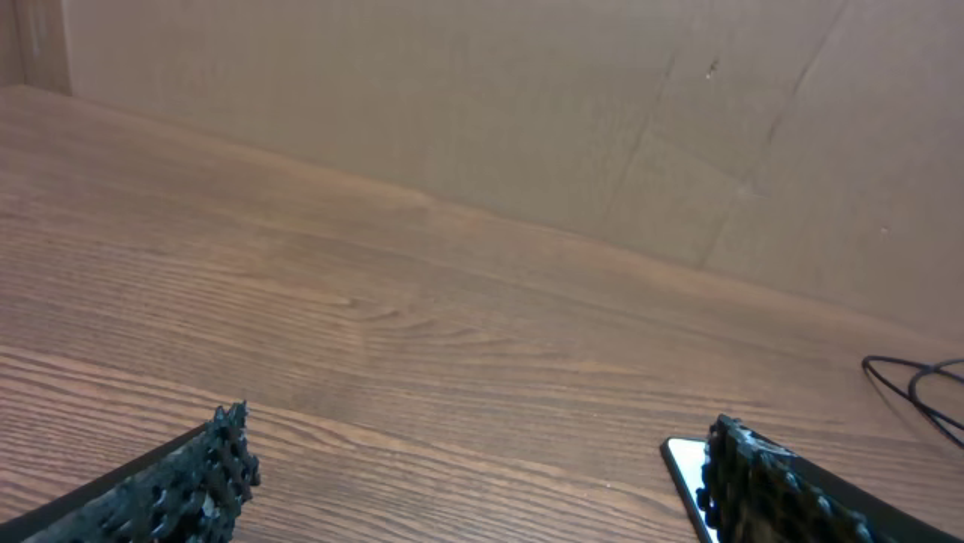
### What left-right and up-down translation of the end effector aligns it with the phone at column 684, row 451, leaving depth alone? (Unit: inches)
right: 5.5in / down: 7.4in

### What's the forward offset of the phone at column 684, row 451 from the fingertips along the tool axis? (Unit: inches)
~7.0in

